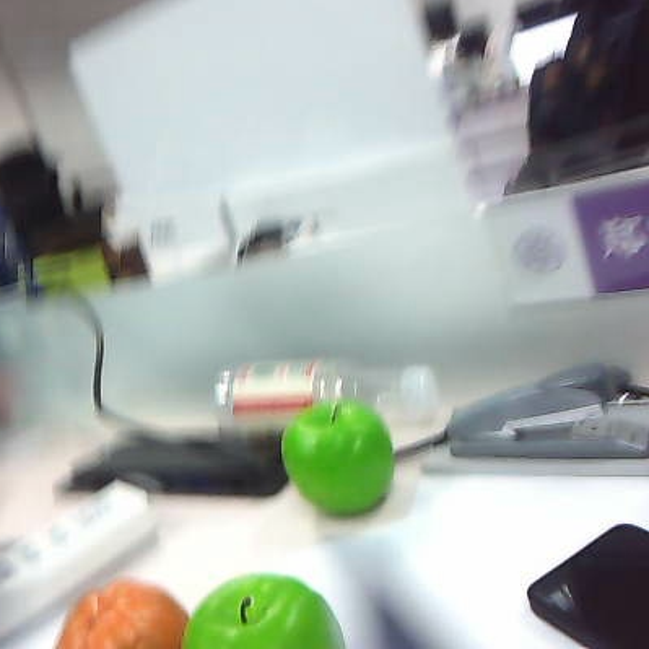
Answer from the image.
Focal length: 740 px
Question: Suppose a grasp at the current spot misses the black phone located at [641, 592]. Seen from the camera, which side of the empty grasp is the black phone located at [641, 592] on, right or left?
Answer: Right

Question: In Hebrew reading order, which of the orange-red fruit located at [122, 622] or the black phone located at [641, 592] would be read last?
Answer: The orange-red fruit

